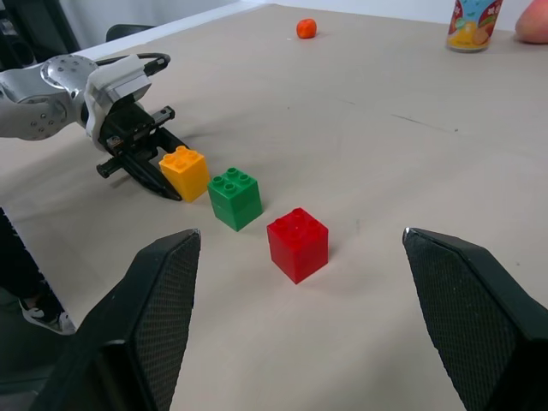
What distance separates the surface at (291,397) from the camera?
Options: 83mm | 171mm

171mm

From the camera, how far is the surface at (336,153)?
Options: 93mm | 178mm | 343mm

343mm

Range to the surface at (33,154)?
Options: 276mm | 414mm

414mm

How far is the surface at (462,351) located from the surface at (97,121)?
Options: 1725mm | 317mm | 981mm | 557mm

317mm

